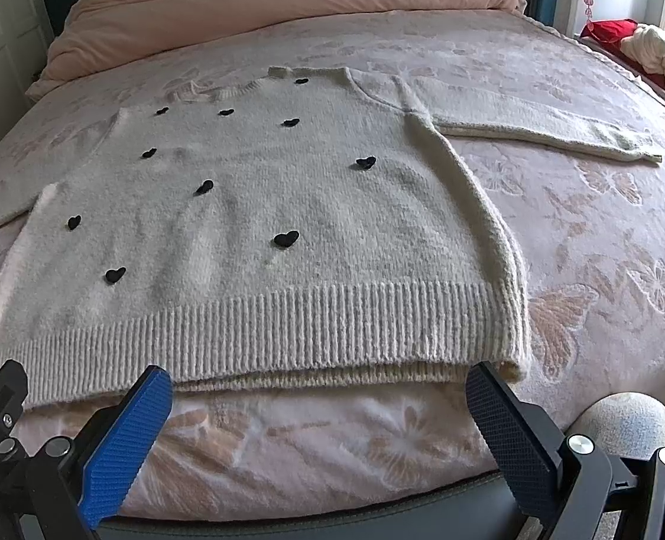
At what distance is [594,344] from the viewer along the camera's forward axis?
0.755ft

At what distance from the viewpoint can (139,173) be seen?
0.398 m

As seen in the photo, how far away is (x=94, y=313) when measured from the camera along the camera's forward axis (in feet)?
0.860

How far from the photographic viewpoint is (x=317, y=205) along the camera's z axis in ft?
1.095

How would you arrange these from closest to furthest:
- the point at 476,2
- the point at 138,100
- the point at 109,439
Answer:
the point at 109,439
the point at 138,100
the point at 476,2

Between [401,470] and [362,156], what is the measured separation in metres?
0.309

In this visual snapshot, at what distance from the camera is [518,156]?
0.386 meters

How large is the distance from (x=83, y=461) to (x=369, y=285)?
230mm

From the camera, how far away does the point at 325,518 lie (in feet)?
0.656

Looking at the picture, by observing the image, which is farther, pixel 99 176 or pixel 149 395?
pixel 99 176

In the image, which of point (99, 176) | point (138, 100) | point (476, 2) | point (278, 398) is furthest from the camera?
point (476, 2)

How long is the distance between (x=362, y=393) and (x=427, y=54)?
69.2 cm

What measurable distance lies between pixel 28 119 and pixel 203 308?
35.92 inches

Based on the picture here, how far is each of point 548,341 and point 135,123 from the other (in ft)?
2.047

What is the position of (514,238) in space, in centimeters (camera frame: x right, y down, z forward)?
(16.3, -2.8, 29.8)

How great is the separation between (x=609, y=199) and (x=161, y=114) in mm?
651

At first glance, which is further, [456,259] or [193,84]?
[193,84]

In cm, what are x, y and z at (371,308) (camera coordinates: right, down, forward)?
(2.8, 2.7, 25.9)

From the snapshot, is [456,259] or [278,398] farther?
[456,259]

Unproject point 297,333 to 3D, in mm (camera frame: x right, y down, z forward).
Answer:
(-24, 44, 248)

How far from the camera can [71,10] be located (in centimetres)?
91.9

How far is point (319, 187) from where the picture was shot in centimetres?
35.4

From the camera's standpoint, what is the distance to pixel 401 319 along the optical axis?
0.252 metres
